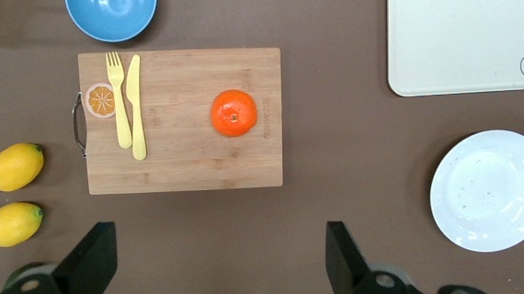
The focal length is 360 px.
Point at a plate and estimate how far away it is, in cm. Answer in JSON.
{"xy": [484, 183], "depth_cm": 64.8}
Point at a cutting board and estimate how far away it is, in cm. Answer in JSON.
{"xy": [191, 157], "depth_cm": 60.0}
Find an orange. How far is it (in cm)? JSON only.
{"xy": [234, 113], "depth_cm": 54.1}
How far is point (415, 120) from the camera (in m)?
0.630
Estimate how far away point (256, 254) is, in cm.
63.9
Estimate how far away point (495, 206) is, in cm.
65.5
